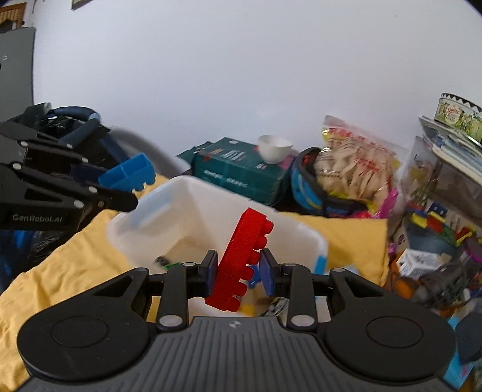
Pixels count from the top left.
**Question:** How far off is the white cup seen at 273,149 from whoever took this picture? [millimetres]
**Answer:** Approximately 587 millimetres.

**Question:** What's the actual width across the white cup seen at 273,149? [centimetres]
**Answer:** Something like 9 centimetres.

